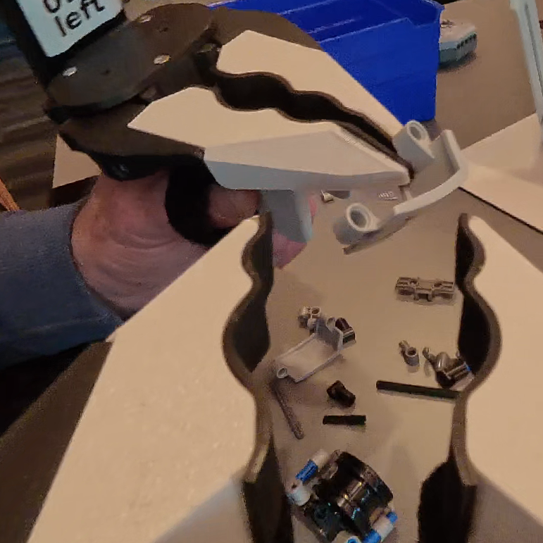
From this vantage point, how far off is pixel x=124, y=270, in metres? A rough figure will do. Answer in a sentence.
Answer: Pixel x=124, y=270 sits 0.27 m from the camera.
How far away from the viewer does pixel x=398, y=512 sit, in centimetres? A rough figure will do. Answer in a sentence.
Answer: The depth of pixel x=398, y=512 is 25 cm.
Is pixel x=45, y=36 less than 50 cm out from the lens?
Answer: yes
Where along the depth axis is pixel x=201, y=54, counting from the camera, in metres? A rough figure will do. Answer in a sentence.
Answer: Seen from the camera, pixel x=201, y=54 lies at a depth of 0.23 m.
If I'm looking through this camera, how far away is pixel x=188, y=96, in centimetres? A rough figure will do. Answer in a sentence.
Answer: Pixel x=188, y=96 is at a depth of 21 cm.
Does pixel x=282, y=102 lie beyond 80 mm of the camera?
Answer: yes
